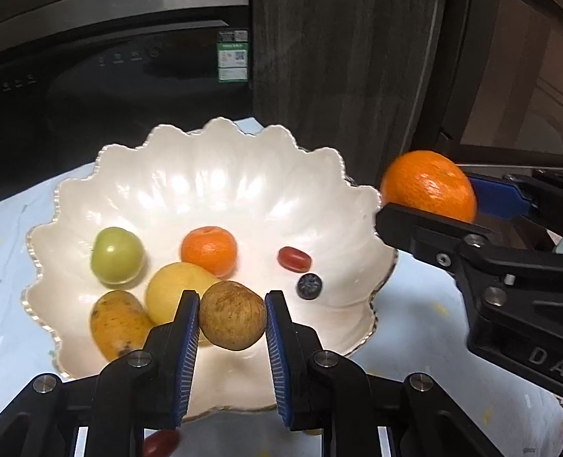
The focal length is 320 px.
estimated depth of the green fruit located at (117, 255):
22.1 cm
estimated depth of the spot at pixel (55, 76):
36.3 cm
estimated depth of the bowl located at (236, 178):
32.3 cm
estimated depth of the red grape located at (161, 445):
16.0 cm
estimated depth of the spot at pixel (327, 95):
50.4 cm
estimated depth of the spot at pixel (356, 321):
19.3 cm
